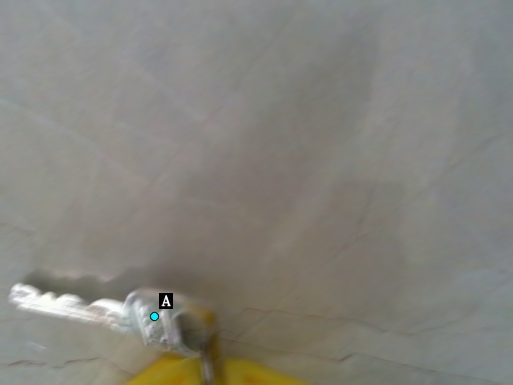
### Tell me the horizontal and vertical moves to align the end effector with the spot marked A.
Left 0.014 m, then up 0.015 m

